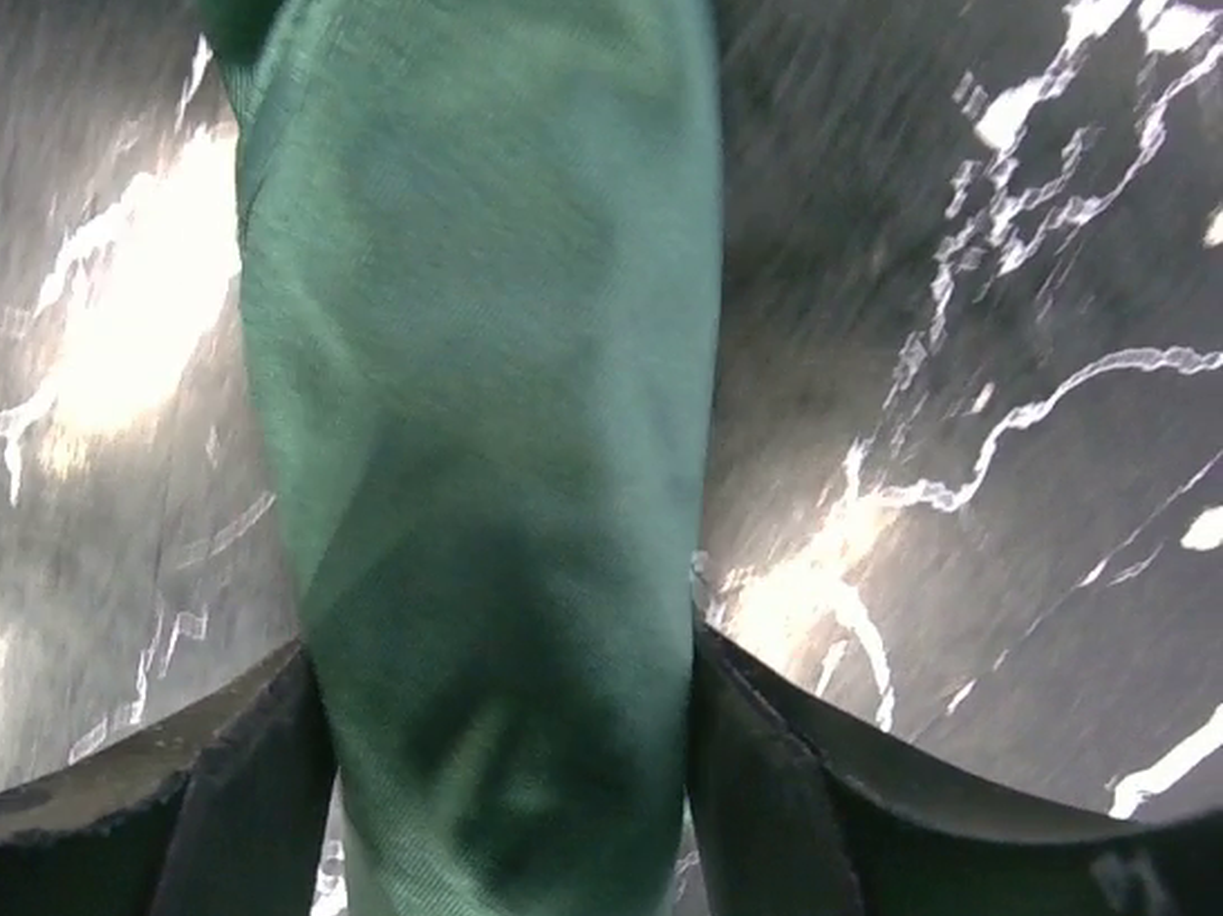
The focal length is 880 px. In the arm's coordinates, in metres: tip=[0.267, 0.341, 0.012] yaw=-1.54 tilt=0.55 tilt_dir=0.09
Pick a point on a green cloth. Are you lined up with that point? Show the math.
Green cloth: pixel (478, 166)
Spot straight below the gripper: (504, 638)
Offset right in the picture ≈ -0.002 m
Offset up in the picture ≈ 0.073 m
Picture right, in the arm's axes = (cos(yaw), sin(yaw)) = (cos(-1.54), sin(-1.54)) = (0.031, -1.000)
Picture up, in the arm's axes = (-sin(yaw), cos(yaw)) = (1.000, 0.031)
Move = offset right * picture right + offset up * picture up = -0.002 * (0.031, -1.000) + 0.073 * (1.000, 0.031) = (0.073, 0.004) m
Goal = tip + move = (0.267, 0.341) + (0.073, 0.004) = (0.340, 0.345) m
Distance to move = sqrt(0.073^2 + 0.004^2) = 0.073 m
Lined up (within 0.02 m)? 0.073 >= 0.02, so no
